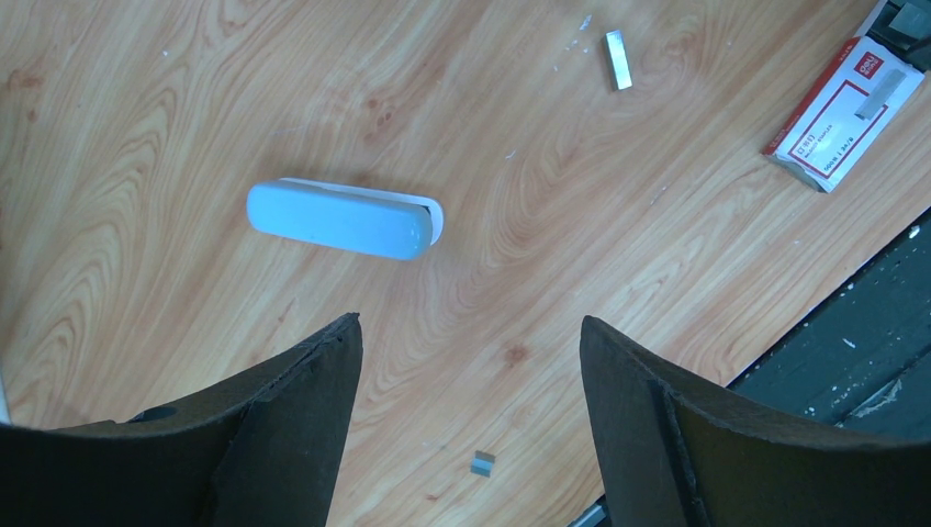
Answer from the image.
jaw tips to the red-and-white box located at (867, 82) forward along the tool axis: 14.1 cm
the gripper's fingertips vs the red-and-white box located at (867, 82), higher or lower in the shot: Lower
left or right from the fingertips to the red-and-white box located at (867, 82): Right
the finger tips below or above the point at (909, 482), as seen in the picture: Above
